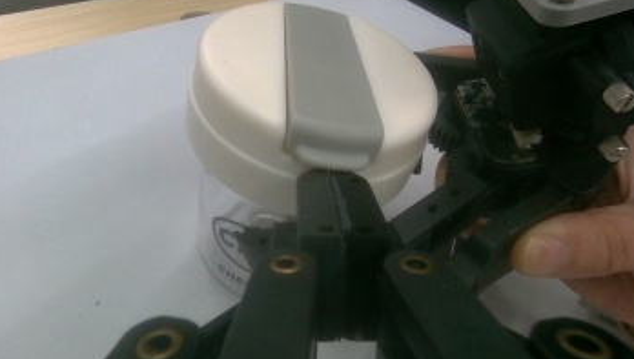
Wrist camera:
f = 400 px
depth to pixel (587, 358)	58 mm.
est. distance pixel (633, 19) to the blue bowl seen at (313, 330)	No blue bowl in view.
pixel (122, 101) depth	257 mm.
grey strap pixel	(327, 86)
